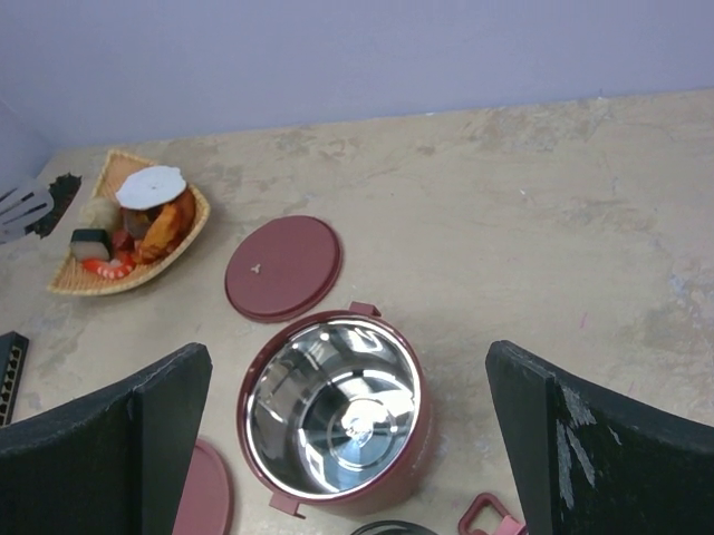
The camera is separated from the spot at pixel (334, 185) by 26.5 inches.
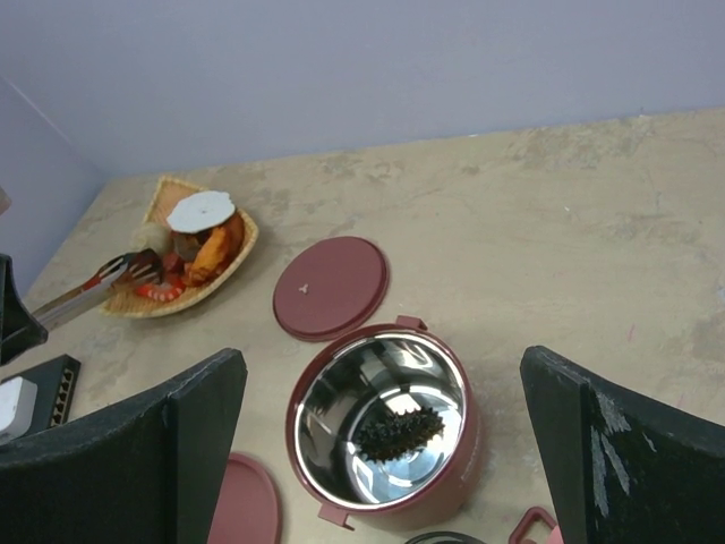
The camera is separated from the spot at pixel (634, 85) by 22.5 inches.
